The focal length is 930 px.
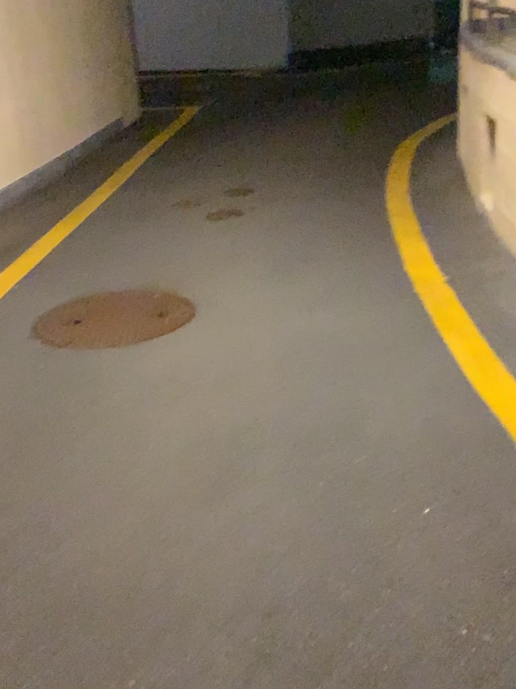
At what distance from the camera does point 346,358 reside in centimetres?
364

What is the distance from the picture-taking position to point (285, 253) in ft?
16.4

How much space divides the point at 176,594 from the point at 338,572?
1.35 feet

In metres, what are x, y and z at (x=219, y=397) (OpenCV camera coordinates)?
(-0.14, 0.20, 3.40)

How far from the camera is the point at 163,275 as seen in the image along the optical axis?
484 cm

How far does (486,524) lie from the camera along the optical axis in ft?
8.21

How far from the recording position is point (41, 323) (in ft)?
14.1

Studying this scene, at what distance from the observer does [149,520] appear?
8.70ft

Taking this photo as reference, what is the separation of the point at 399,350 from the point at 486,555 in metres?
1.40

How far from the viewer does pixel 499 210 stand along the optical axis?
4720 millimetres

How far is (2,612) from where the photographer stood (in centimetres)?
231

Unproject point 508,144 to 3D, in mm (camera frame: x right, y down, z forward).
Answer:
(1198, -957, 4437)

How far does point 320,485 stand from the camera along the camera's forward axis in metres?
2.77

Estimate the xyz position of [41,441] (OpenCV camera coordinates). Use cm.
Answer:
(-75, 34, 320)
